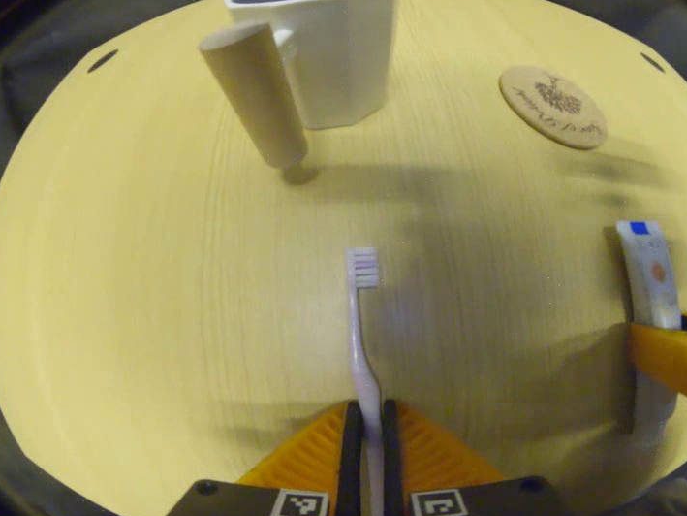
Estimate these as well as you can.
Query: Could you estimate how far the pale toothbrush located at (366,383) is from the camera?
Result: 13.0 cm
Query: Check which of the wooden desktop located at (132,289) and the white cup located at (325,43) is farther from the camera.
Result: the wooden desktop
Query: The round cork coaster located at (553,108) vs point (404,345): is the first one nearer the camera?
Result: no
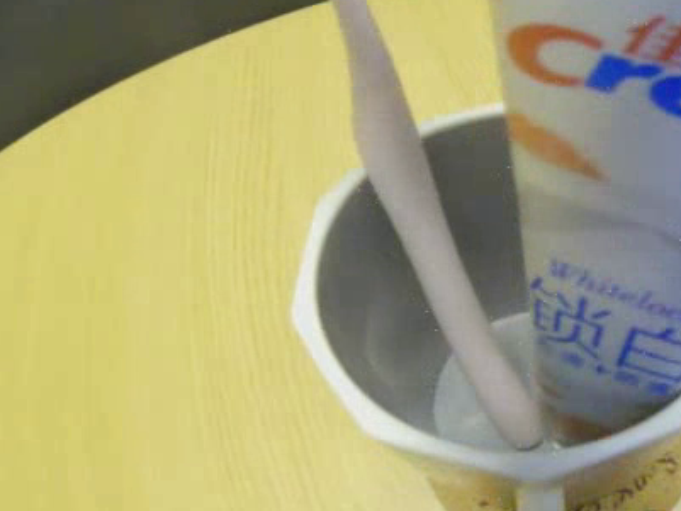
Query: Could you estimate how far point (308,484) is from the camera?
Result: 18.2 cm
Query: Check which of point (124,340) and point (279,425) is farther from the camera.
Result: point (124,340)
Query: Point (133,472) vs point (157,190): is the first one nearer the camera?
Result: yes
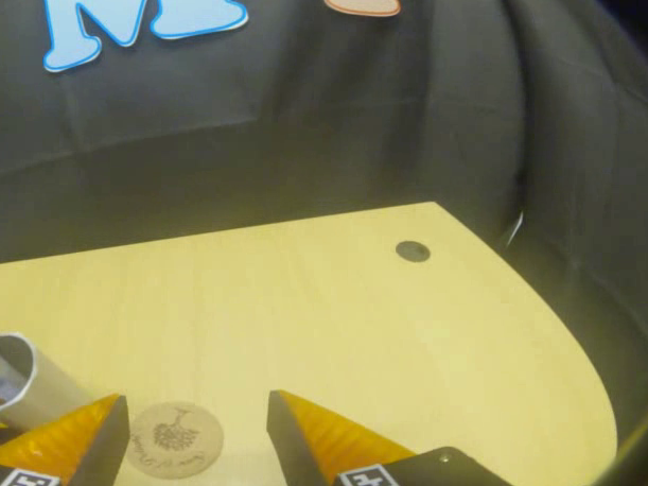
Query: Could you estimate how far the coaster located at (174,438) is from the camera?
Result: 23.1 cm
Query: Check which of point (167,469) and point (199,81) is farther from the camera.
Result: point (199,81)
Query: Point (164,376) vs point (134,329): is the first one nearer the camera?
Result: yes
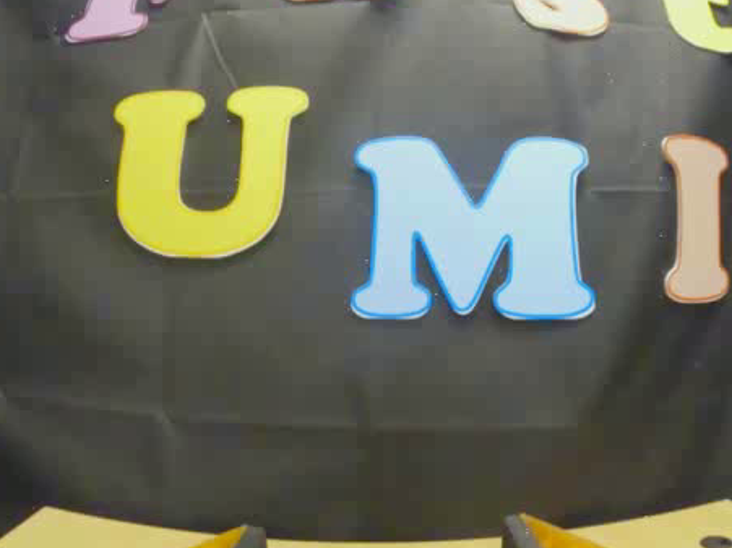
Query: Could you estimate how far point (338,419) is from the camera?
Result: 76.6 cm
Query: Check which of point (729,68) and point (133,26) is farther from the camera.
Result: point (133,26)
